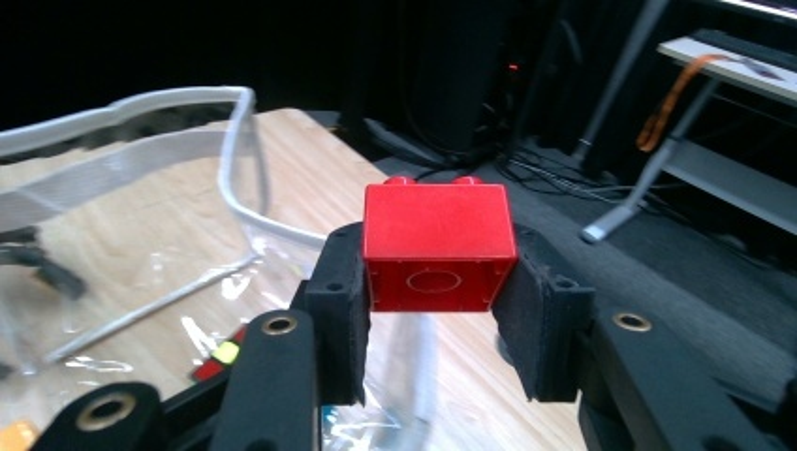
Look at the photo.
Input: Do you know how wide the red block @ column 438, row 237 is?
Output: 3.2cm
